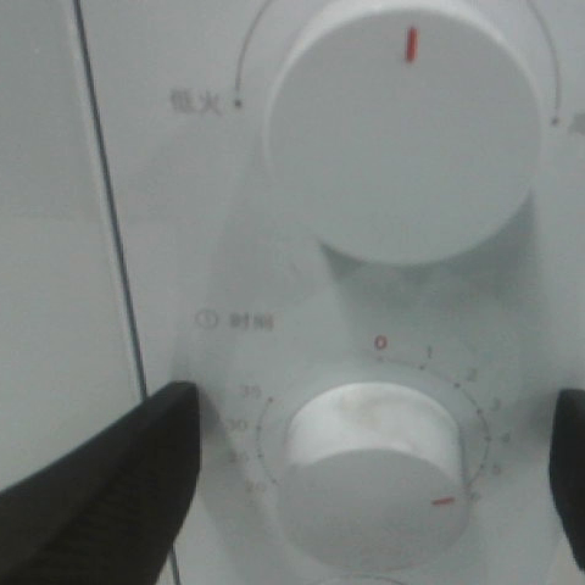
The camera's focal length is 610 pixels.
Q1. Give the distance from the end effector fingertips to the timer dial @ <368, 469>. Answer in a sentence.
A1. The timer dial @ <368, 469> lies roughly 0.011 metres from the fingertips.

